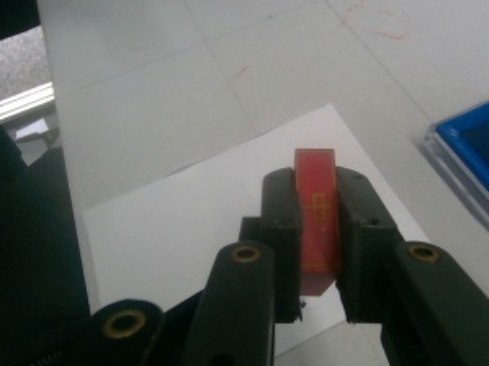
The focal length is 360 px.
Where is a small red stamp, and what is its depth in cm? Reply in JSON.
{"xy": [316, 219], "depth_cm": 9.0}
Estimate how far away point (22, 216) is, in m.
0.215
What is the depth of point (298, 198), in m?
0.091
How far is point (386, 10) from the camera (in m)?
0.247
